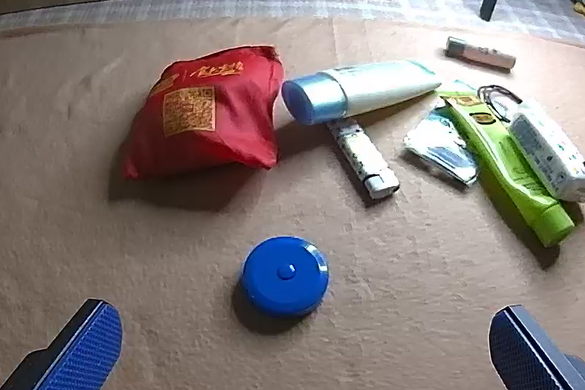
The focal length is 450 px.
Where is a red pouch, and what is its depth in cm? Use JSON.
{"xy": [206, 121], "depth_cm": 28.2}
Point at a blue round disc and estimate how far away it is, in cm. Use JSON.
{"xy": [285, 274], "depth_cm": 25.3}
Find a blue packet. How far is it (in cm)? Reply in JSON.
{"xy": [442, 155], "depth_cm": 32.4}
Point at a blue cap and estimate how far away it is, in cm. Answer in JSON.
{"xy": [308, 99], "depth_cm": 30.4}
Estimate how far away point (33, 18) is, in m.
0.44
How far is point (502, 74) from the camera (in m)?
0.41
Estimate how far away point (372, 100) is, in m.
0.33
